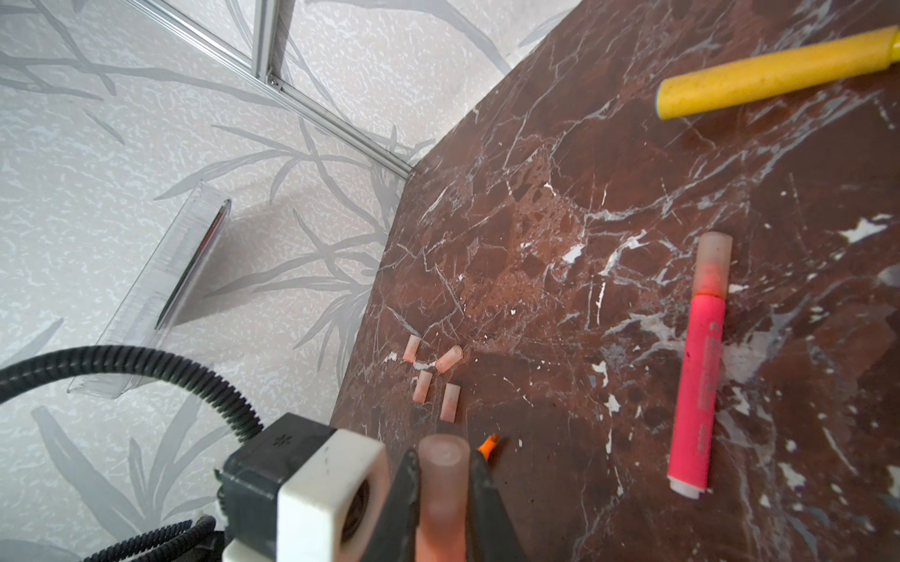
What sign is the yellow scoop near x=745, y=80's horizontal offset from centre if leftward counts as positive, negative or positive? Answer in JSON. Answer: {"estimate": "negative"}
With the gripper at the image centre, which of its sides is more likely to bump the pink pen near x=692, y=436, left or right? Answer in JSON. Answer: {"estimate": "right"}
